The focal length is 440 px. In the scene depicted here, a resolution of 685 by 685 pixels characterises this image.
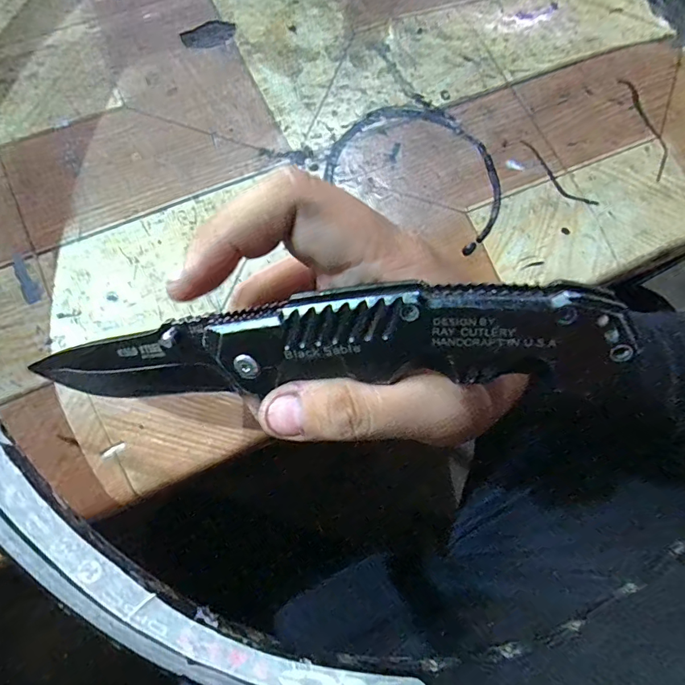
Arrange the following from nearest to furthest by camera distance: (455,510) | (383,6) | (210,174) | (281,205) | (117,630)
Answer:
(281,205) → (117,630) → (210,174) → (383,6) → (455,510)

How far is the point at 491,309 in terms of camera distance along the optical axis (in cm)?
10.5

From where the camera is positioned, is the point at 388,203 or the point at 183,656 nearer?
the point at 183,656

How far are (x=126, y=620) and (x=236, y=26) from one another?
0.976 feet

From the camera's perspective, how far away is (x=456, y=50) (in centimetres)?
25.4

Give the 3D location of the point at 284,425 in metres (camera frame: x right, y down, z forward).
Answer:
(-0.017, 0.024, 0.129)

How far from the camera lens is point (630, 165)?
245 mm

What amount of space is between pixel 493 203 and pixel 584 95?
0.318 feet

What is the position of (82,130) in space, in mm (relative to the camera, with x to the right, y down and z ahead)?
(-134, -109, 227)

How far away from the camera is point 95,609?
0.167 m

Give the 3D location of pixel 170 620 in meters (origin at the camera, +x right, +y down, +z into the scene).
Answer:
(-0.070, 0.113, 0.179)

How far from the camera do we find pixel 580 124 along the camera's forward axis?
0.253 meters

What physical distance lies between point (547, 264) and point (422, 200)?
73 mm

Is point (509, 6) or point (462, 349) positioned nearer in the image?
point (462, 349)

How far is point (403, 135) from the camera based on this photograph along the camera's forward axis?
0.237 metres

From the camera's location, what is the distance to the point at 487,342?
11.1 centimetres

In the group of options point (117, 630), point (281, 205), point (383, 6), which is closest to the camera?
point (281, 205)

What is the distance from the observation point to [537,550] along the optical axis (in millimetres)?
342

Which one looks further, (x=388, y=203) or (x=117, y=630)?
(x=388, y=203)

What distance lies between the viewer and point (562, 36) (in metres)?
0.268

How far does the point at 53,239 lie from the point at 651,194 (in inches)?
12.23

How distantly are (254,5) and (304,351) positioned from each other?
23.8 cm

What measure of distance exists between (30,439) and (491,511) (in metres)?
0.323
